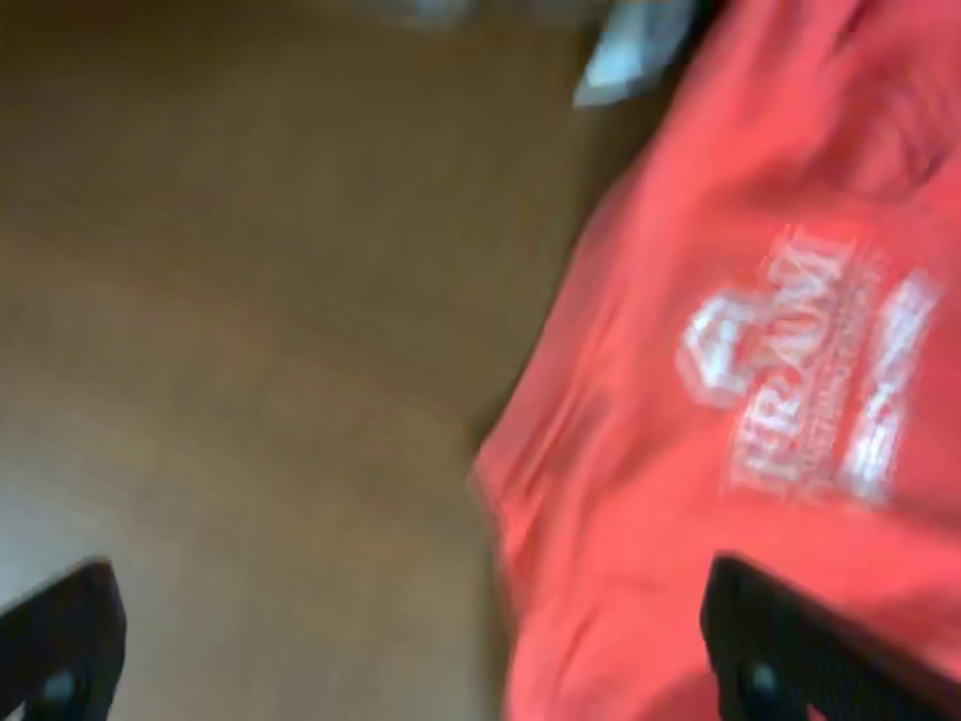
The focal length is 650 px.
The straight-line distance between the gripper tips and the red fabric at (783, 407) is 9.0 inches.
